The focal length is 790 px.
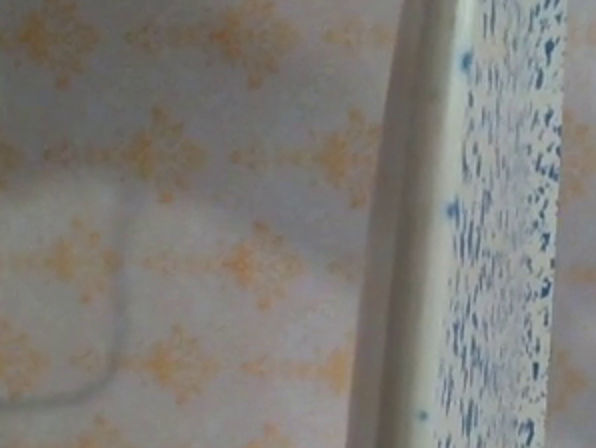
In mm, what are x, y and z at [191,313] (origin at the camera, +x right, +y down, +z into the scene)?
(-71, 61, 536)

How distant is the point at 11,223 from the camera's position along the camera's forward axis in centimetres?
54.6

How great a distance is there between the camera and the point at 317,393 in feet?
1.74

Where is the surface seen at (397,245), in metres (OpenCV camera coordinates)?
(0.009, 0.002, 0.071)

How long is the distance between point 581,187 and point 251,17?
22.2 centimetres

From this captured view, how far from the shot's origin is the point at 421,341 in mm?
68

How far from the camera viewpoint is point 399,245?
71mm

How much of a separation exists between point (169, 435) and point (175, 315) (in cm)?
9.1

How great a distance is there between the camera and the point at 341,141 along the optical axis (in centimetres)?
49.3

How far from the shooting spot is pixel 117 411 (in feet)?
1.84

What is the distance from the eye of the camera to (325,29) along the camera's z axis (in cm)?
48.2

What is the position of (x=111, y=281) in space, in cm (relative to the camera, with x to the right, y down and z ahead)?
(-12.5, 4.0, 54.2)

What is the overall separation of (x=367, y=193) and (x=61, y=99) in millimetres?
203

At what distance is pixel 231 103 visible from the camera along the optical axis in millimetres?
502

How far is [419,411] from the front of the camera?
0.225 feet

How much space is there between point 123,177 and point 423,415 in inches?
18.69

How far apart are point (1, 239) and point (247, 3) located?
230mm
